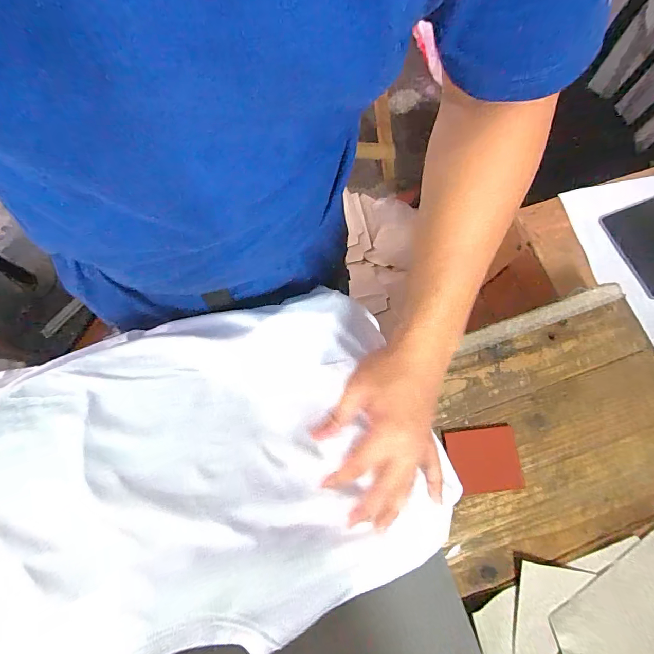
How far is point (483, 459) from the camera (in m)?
0.477
